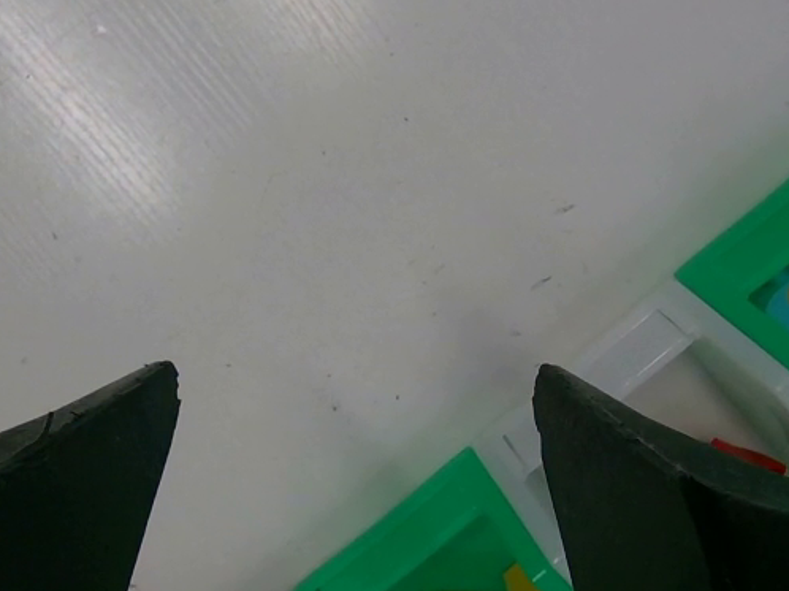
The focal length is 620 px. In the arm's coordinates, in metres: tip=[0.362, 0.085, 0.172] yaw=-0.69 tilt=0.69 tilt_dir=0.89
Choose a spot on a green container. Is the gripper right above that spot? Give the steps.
Green container: pixel (455, 534)
Where the gripper would land: (370, 277)
Offset right in the picture ≈ 0.040 m
Offset up in the picture ≈ -0.111 m
Picture right, in the arm's axes = (cos(yaw), sin(yaw)) = (cos(-0.69), sin(-0.69)) = (0.771, -0.637)
Picture up, in the arm's axes = (-sin(yaw), cos(yaw)) = (0.637, 0.771)
Move = offset right × picture right + offset up × picture up = 0.040 × (0.771, -0.637) + (-0.111) × (0.637, 0.771) = (-0.040, -0.111) m
New position = tip + move = (0.362, 0.085) + (-0.040, -0.111) = (0.322, -0.026) m
Length of the move = √((-0.040)² + (-0.111)²) = 0.118 m
Lined up (within 0.02 m)? 0.118 ≥ 0.02, so no
